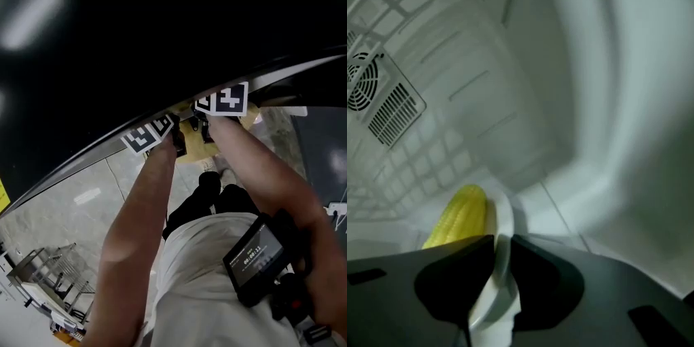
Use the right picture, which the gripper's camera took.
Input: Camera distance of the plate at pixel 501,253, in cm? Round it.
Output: 10
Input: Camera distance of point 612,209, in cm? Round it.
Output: 10
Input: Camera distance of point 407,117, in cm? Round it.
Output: 12
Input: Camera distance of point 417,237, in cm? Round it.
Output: 20
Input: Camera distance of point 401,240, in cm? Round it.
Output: 17
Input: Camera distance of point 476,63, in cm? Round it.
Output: 12
